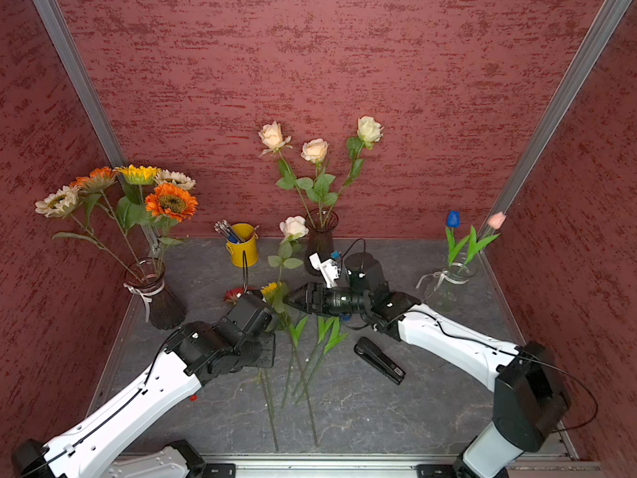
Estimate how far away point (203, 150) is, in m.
0.999
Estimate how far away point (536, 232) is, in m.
0.996
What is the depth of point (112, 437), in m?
0.412
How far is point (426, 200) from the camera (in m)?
1.143
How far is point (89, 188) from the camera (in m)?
0.747
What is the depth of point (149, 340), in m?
0.983
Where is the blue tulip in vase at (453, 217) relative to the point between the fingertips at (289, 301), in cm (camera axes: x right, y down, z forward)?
41.9, -20.8, 10.0
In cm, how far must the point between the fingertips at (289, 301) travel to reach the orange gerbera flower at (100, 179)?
49.2
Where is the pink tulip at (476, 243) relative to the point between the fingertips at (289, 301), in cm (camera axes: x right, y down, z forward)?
49.9, -14.3, 13.7
